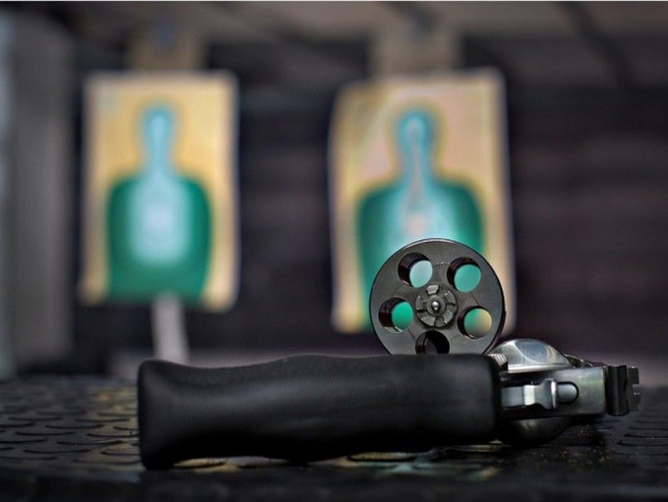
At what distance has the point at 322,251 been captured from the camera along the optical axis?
189 inches

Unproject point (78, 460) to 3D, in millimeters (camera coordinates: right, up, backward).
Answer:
(-114, -93, -441)

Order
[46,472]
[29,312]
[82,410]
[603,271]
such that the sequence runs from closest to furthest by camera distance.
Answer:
[46,472], [82,410], [29,312], [603,271]

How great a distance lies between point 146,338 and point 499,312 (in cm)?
455

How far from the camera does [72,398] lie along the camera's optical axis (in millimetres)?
768

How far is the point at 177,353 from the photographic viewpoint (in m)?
3.80

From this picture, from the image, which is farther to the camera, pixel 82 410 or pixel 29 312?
pixel 29 312

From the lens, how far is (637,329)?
4.59 m

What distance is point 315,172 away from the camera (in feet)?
16.1

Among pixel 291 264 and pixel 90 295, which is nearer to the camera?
pixel 90 295

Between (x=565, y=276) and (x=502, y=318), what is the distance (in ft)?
14.0

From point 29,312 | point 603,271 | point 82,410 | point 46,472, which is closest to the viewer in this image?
point 46,472

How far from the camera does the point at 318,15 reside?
144 inches

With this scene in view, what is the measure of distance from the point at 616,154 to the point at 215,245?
2.12 metres

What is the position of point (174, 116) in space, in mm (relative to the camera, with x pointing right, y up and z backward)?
(-576, 487, -3592)

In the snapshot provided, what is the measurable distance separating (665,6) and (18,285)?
242 cm

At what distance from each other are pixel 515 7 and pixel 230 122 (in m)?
1.11

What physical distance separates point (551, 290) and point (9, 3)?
2687mm

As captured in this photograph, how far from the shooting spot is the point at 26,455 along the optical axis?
457mm

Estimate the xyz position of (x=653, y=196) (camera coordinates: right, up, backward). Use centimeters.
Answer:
(151, 25, -469)

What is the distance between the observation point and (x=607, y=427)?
580 millimetres

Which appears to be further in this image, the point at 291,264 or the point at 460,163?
the point at 291,264

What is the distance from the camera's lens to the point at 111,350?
4.70 meters
